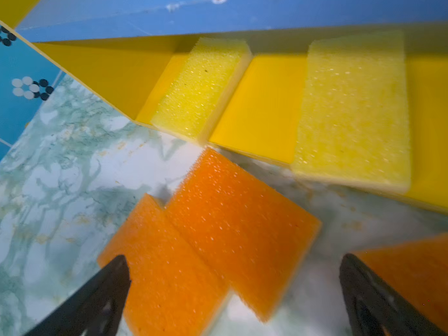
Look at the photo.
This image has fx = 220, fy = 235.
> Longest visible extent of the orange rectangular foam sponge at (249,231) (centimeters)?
Maybe 11.0 centimeters.
